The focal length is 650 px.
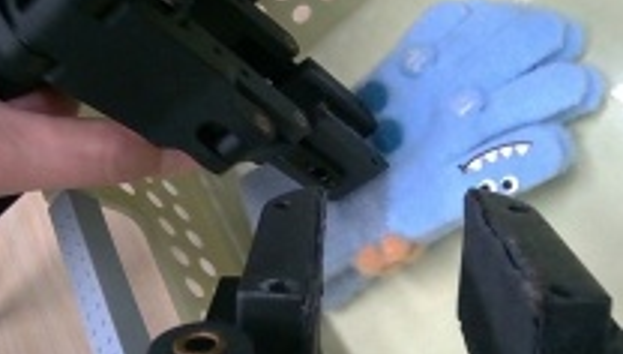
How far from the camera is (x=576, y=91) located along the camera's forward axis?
222mm

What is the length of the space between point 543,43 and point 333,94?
3.11 inches

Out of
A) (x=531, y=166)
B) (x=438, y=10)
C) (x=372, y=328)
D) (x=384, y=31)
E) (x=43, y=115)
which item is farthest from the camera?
(x=384, y=31)

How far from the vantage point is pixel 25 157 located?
0.164m

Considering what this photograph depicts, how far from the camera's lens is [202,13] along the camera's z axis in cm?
20.7

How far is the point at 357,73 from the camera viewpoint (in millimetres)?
290

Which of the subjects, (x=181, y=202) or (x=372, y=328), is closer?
(x=372, y=328)

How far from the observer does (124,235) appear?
0.304 m

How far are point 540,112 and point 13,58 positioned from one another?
16.4 cm

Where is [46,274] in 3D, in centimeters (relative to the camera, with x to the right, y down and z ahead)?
(-13.2, 4.9, 32.8)

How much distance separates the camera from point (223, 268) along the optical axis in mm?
260

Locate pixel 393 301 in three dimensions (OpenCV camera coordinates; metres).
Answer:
(0.030, 0.045, 0.237)

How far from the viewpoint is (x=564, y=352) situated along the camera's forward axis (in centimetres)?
6.7

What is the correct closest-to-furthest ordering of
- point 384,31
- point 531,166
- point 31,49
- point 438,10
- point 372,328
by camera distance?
point 31,49 → point 531,166 → point 372,328 → point 438,10 → point 384,31

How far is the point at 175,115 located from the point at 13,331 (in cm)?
21.6

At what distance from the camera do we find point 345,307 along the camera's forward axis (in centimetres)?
24.5

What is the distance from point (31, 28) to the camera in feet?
0.464

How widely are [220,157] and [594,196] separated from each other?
5.08 inches

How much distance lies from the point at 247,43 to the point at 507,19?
10.0 centimetres

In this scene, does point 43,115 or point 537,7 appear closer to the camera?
point 43,115

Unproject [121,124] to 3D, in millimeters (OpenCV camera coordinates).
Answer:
(-47, -13, 163)

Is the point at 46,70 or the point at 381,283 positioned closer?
the point at 46,70
